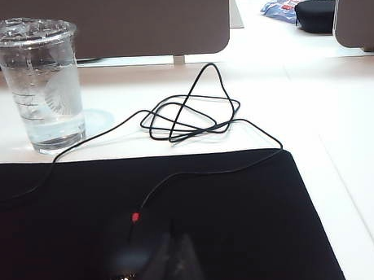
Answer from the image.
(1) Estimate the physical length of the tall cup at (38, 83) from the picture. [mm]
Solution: about 160 mm
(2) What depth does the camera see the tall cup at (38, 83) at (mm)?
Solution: about 414 mm
